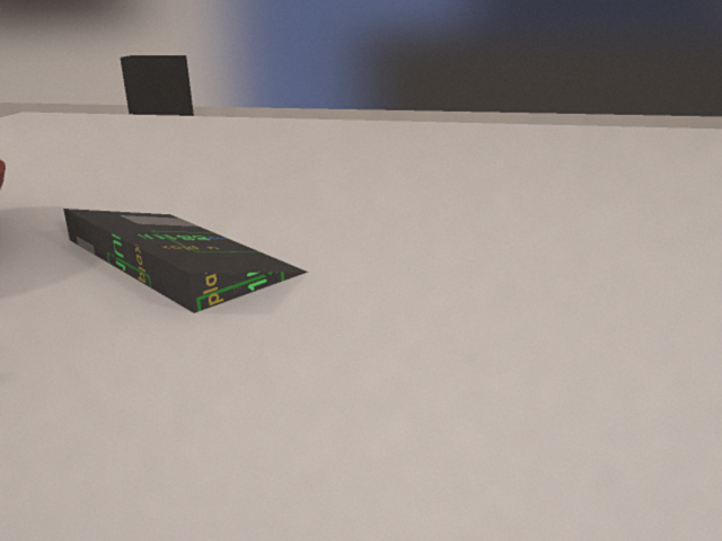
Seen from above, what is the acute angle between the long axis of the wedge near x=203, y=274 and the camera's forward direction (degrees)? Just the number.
42
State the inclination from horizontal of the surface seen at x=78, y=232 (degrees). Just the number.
90
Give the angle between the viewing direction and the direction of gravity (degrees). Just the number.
68
